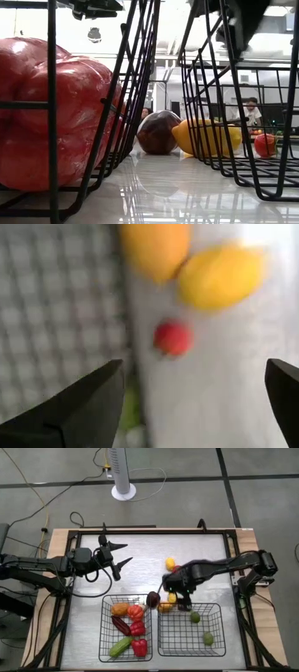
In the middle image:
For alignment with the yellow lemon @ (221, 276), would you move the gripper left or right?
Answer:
Right
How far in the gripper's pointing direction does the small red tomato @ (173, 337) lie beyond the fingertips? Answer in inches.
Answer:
Roughly 4.7 in
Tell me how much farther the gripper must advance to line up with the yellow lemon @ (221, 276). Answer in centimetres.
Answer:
Roughly 10.7 cm
